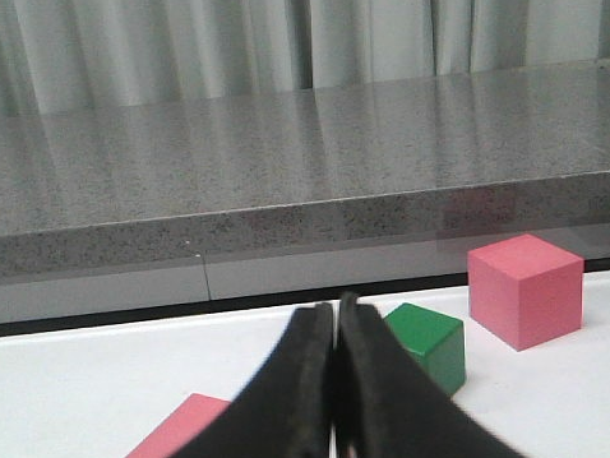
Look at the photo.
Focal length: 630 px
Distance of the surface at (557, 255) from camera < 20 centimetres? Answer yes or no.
No

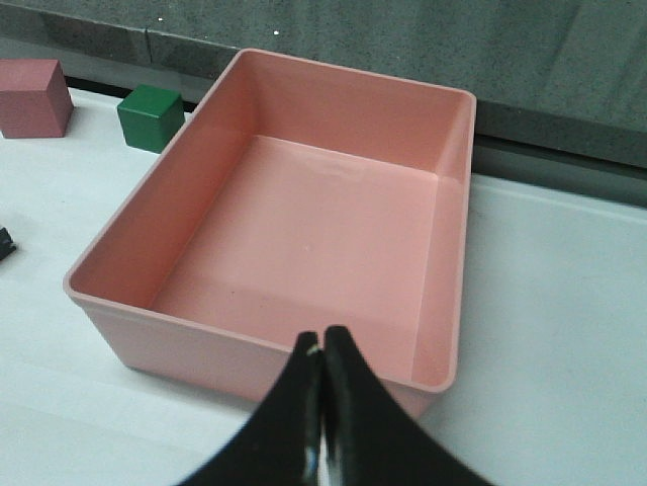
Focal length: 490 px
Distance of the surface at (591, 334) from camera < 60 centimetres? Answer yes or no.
Yes

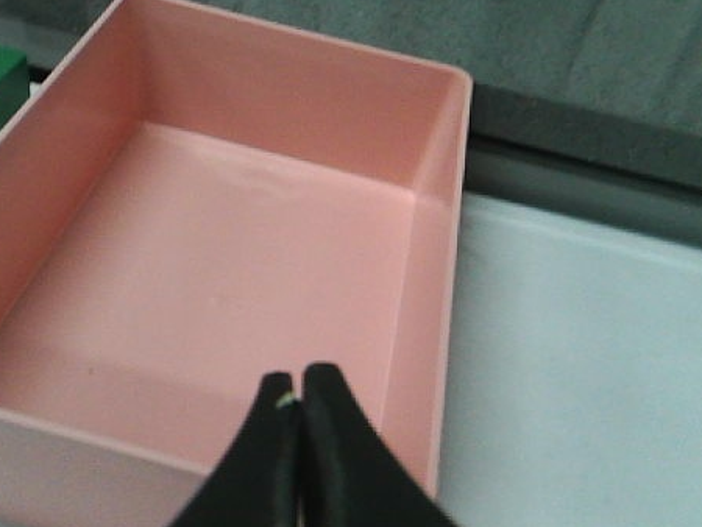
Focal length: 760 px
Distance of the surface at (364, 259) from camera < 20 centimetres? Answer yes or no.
No

